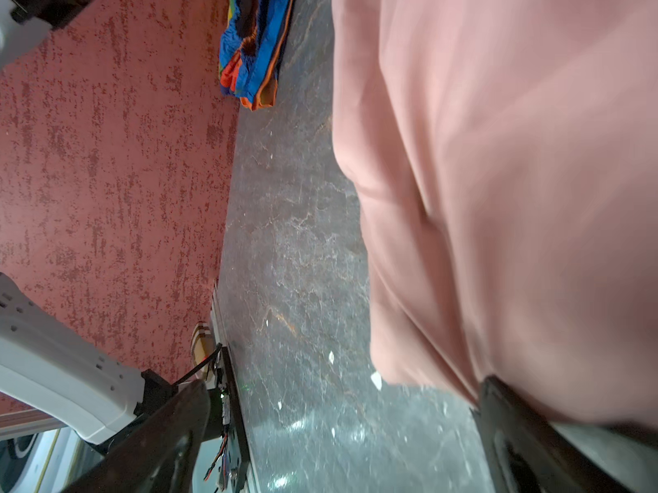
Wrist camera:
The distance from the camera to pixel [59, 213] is 51.1 centimeters.
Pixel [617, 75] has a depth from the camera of 6.3 centimeters.
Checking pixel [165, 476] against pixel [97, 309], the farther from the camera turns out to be pixel [97, 309].
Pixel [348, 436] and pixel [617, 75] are 19.1 centimeters apart.
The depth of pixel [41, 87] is 44.6 centimeters.
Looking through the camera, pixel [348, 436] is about 17.1 centimeters away.
